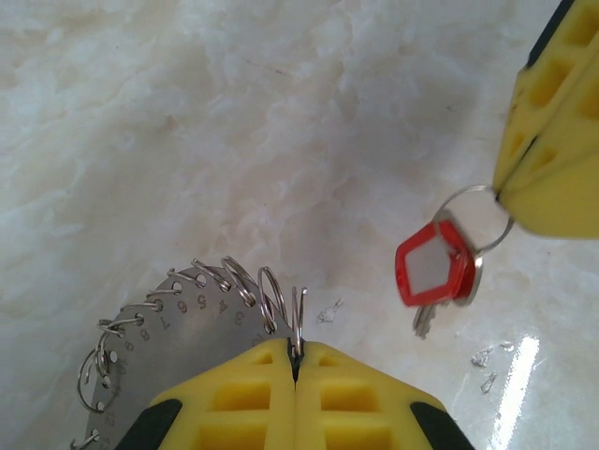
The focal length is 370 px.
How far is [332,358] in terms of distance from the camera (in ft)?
0.267

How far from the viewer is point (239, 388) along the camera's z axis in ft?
0.238

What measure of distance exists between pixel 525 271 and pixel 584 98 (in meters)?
0.139

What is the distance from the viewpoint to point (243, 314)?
107 mm

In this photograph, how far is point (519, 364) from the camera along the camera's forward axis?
6.56 inches

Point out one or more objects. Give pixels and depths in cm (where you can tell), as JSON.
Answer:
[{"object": "keyring", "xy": [187, 337]}, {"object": "key", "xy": [432, 267], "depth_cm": 10.3}]

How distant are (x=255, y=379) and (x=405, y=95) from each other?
0.217m

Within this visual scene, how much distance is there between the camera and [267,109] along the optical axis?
0.772 feet

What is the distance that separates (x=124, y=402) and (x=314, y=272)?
0.101m

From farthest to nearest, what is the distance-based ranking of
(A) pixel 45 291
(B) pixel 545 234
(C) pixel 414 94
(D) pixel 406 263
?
(C) pixel 414 94
(A) pixel 45 291
(D) pixel 406 263
(B) pixel 545 234

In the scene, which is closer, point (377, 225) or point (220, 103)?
point (377, 225)

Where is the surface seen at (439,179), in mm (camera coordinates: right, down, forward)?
(83, -28, 210)

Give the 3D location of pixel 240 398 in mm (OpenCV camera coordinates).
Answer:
(-11, 34, 73)

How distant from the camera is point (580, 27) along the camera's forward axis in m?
0.081

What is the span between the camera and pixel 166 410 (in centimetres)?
6.1

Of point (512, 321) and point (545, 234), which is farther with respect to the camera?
point (512, 321)

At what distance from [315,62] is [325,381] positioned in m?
0.231

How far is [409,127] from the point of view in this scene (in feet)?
0.741
